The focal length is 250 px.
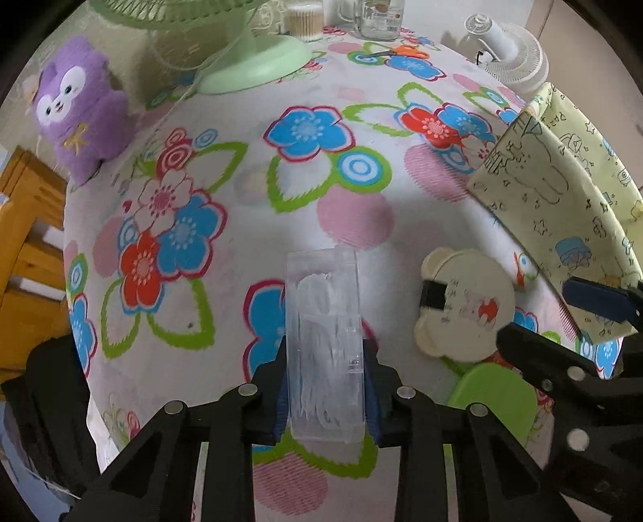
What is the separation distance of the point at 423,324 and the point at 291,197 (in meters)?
0.128

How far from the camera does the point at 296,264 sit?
0.103 m

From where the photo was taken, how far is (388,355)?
0.146 metres

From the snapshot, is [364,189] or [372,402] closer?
[372,402]

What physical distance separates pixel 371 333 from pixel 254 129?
208mm

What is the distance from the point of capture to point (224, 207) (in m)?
0.177

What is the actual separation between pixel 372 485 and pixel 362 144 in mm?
265

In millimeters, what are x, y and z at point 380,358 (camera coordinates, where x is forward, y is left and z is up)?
(146, -35, -49)

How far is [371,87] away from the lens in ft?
0.696

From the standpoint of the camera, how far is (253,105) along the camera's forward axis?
21.0cm

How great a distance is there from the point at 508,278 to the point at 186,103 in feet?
1.298

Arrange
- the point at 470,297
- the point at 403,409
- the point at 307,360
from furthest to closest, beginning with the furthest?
the point at 470,297, the point at 307,360, the point at 403,409

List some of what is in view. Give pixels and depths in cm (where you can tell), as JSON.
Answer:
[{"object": "flowered counter", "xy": [249, 193], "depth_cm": 17.9}, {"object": "round cream case", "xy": [468, 305], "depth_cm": 13.8}, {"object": "flowered tablecloth", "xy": [362, 121], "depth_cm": 19.6}, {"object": "clear plastic box", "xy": [324, 345]}]

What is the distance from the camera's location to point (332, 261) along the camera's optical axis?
98mm

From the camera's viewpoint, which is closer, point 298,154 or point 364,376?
point 364,376

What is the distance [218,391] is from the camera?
0.143 metres

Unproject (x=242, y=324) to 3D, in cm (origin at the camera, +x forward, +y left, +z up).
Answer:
(15.4, 5.3, -2.9)

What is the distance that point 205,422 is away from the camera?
0.212 ft
